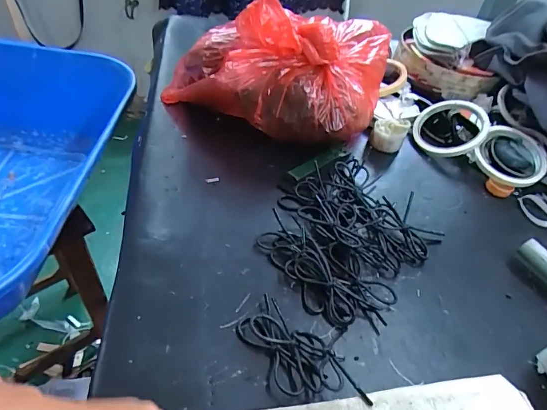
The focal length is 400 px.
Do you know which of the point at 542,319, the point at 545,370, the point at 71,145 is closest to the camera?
the point at 545,370

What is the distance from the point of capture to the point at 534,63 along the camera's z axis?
513 mm

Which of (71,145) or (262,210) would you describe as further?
(71,145)

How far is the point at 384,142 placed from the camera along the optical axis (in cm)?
50.7

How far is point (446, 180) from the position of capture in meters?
0.497

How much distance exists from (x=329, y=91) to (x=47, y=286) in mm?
942

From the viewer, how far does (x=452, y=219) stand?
1.464 feet

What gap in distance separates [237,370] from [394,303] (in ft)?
0.490

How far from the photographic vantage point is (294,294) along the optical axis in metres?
0.351

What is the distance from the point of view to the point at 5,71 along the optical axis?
804 mm

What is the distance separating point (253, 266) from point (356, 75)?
0.275 metres

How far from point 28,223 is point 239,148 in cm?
43.3

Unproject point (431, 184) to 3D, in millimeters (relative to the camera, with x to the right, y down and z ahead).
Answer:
(192, -25, 484)

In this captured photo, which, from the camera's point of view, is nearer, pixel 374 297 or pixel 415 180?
pixel 374 297

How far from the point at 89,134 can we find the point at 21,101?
0.513 feet

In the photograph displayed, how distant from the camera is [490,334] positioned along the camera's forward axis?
0.354m

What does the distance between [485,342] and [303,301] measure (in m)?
0.163

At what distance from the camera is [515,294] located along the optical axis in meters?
0.388

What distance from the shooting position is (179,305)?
0.324 metres

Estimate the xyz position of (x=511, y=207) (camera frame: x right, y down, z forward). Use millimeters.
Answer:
(286, 3, 480)

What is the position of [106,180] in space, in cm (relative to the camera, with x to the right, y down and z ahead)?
(-58.7, -8.7, 138.0)

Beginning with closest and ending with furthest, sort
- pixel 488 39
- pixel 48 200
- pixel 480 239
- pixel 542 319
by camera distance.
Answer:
pixel 542 319, pixel 480 239, pixel 488 39, pixel 48 200
